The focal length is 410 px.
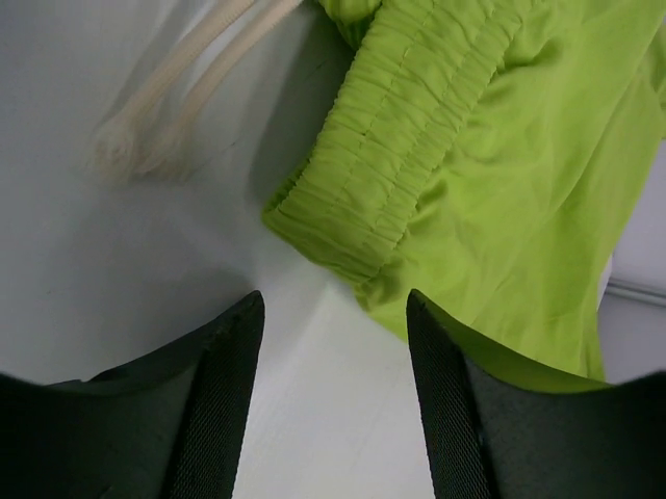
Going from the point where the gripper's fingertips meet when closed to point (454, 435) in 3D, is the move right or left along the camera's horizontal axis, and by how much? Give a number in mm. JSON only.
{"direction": "right", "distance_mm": 28}

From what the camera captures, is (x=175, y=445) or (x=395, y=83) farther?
(x=395, y=83)

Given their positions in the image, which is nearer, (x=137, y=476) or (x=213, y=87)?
(x=137, y=476)

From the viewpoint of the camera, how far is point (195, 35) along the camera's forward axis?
111 mm

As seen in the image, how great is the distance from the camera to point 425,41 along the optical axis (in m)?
0.111

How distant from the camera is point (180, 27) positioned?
0.355ft

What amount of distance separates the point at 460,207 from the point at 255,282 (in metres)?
0.089

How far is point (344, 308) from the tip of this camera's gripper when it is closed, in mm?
35

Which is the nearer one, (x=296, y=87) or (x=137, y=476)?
(x=137, y=476)

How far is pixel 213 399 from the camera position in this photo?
0.302 ft

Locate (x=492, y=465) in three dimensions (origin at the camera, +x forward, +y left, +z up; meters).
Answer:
(0.067, -0.026, -0.037)

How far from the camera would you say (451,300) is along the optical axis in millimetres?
183

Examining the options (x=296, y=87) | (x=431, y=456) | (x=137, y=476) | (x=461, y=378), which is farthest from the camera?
(x=296, y=87)

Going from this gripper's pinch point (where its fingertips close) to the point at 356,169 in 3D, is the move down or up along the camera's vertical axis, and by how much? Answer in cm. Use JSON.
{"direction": "up", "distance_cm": 4.0}

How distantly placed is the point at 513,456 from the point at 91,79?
117mm

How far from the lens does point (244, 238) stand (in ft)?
0.445

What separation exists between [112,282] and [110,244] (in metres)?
0.010

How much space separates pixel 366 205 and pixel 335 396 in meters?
0.109

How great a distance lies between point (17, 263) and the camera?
9.1 cm

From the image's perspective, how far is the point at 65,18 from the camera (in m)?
0.090

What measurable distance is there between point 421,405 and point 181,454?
0.237ft

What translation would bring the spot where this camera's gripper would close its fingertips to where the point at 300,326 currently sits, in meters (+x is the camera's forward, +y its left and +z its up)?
(0.014, 0.013, -0.015)

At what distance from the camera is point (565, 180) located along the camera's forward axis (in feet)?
0.812

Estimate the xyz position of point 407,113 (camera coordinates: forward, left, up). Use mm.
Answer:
(115, -20, 38)

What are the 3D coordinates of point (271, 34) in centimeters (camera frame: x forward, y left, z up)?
(12.9, 2.1, 6.8)

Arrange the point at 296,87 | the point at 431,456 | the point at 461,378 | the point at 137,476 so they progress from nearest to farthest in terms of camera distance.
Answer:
1. the point at 137,476
2. the point at 461,378
3. the point at 431,456
4. the point at 296,87

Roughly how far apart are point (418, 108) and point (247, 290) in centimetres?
8.2
